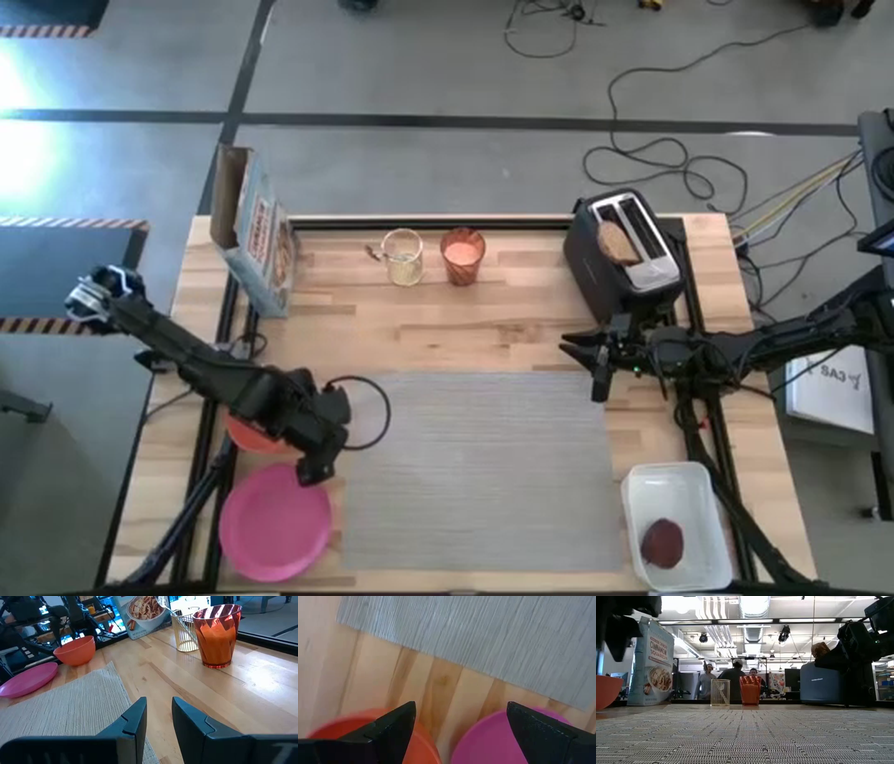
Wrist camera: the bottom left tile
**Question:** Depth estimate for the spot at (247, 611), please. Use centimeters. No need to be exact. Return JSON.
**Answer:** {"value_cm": 255}

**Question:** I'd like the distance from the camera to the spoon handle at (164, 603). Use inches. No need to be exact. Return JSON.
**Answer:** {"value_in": 25}

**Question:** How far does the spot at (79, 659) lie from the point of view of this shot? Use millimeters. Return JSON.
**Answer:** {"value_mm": 531}

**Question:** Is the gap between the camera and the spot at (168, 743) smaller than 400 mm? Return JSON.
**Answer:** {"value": true}

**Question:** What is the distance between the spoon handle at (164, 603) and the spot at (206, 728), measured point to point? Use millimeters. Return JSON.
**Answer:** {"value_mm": 660}

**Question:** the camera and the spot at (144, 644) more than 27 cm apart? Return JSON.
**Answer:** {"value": true}

